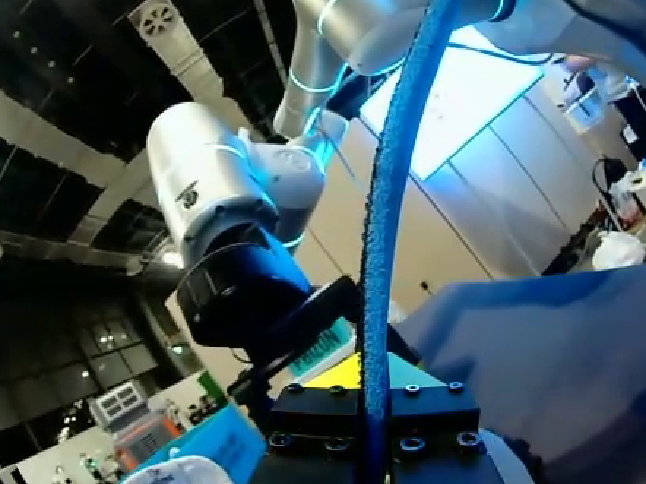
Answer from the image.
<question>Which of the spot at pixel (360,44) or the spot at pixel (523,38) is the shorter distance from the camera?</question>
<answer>the spot at pixel (360,44)</answer>
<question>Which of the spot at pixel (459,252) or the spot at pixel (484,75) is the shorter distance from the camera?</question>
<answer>the spot at pixel (484,75)</answer>
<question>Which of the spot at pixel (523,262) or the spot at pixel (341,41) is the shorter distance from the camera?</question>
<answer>the spot at pixel (341,41)</answer>
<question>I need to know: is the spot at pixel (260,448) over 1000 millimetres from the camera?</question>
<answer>no</answer>
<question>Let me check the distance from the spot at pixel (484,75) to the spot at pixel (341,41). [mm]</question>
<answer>1641 millimetres</answer>
